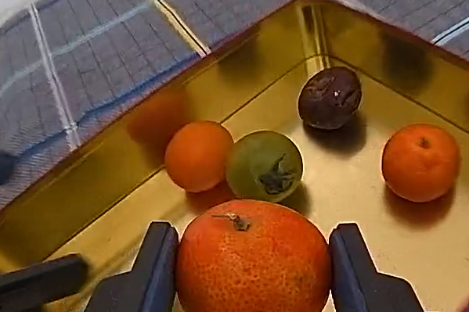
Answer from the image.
the on-screen vertical direction for getting the green fruit at (265, 162) to the dark purple fruit at (331, 95) is up
direction to move the dark purple fruit at (331, 95) to reach the orange at (253, 260), left or right: left
the green fruit at (265, 162) is the destination; in depth from the camera, the orange at (253, 260) goes farther
Sliding the orange at (253, 260) over to the dark purple fruit at (331, 95) would move it in the image in this vertical direction: up.
Judged by distance to the camera, the orange at (253, 260) versus the dark purple fruit at (331, 95) is closer.
